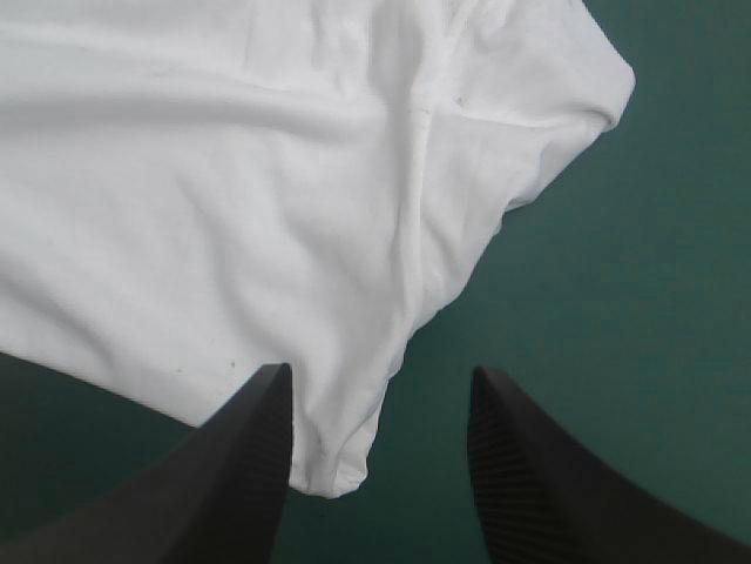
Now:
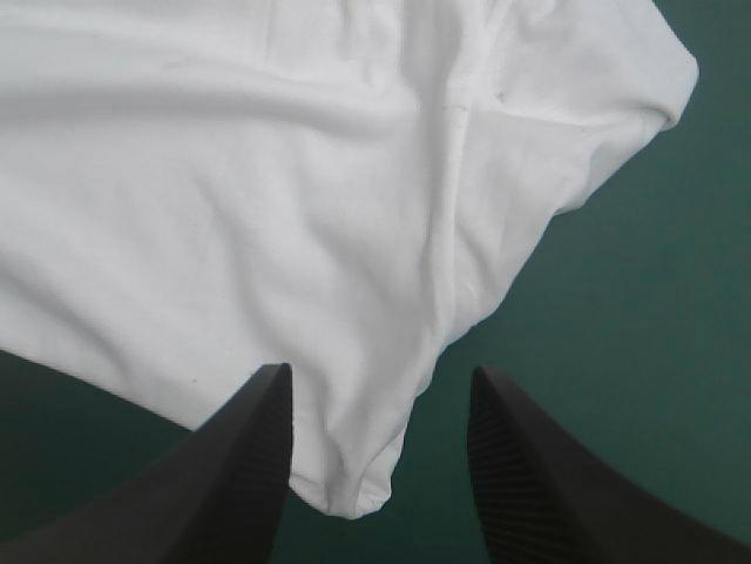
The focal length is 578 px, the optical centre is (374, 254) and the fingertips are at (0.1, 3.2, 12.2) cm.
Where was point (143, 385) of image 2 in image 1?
[128, 377]
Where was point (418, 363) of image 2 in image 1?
[389, 345]
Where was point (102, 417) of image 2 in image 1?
[87, 410]
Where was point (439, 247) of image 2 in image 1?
[407, 237]
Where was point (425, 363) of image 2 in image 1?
[396, 345]
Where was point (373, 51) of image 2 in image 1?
[344, 61]
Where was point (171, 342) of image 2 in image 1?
[156, 335]
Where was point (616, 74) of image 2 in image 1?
[561, 81]
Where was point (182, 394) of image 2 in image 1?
[166, 383]
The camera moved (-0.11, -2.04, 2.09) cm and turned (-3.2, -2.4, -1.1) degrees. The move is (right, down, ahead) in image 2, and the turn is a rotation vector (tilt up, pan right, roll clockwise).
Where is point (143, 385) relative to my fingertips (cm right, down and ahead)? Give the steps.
In image 1: (128, 377)
Lens distortion: small
Corrected for the turn = (128, 377) rotated by (3.2, 2.4, 1.1) degrees = (156, 337)
Parallax in y = 337 - 385 = -48 px
Pixels from centre = 337 - 254 = 83 px
Depth = (focal length * move down - pixels from centre * move ahead) / parallax = (578 * (-2.04) - 83 * 2.09) / (-48) = (-1179.12 - 173.47) / (-48) = -1352.59 / (-48) = 28.2 cm
Right of the camera = (x - centre x) * depth / focal length = (143 - 374) * 28.2 / 578 = -11.3 cm
Down from the camera = (y - centre y) * depth / focal length = (385 - 254) * 28.2 / 578 = 6.4 cm
From the fingertips = (right, down, depth) - fingertips = (-11.3, 6.4, 28.2) - (0.1, 3.2, 12.2) = (-11.4, 3.2, 16.0) cm
Between the fingers? no
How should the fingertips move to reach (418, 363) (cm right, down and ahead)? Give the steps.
In image 1: (389, 345)
Lens distortion: small
Corrected for the turn = (389, 345) rotated by (3.2, 2.4, 1.1) degrees = (412, 313)
Parallax in y = 313 - 363 = -50 px
Pixels from centre = 313 - 254 = 59 px
Depth = (focal length * move down - pixels from centre * move ahead) / parallax = (578 * (-2.04) - 59 * 2.09) / (-50) = (-1179.12 - 123.31) / (-50) = -1302.43 / (-50) = 26.0 cm
Right of the camera = (x - centre x) * depth / focal length = (418 - 374) * 26.0 / 578 = 2.0 cm
Down from the camera = (y - centre y) * depth / focal length = (363 - 254) * 26.0 / 578 = 4.9 cm
From the fingertips = (right, down, depth) - fingertips = (2.0, 4.9, 26.0) - (0.1, 3.2, 12.2) = (1.9, 1.7, 13.8) cm
Between the fingers? no
